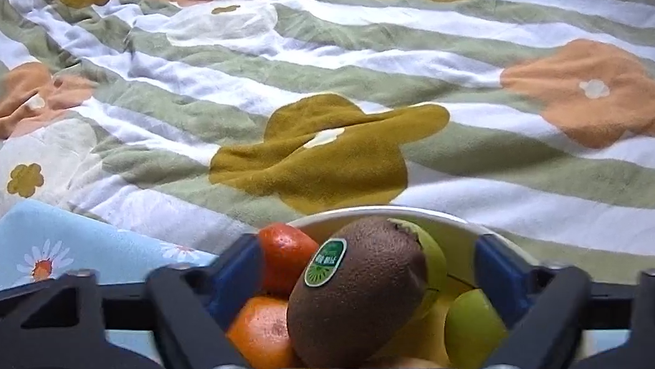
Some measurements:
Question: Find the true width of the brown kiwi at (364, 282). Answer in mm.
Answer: about 38 mm

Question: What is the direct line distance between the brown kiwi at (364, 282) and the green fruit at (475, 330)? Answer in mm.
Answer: about 59 mm

